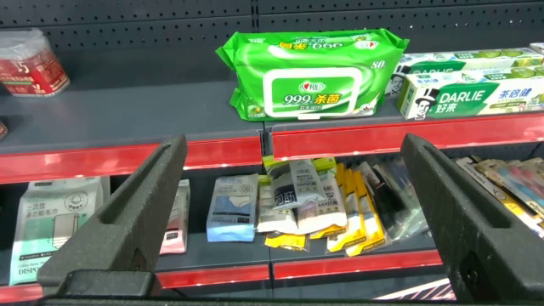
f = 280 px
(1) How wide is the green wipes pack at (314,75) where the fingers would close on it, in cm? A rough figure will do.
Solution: 9 centimetres
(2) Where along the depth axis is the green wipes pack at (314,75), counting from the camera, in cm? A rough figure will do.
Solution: 27 centimetres
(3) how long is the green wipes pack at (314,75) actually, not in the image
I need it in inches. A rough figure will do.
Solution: 6 inches
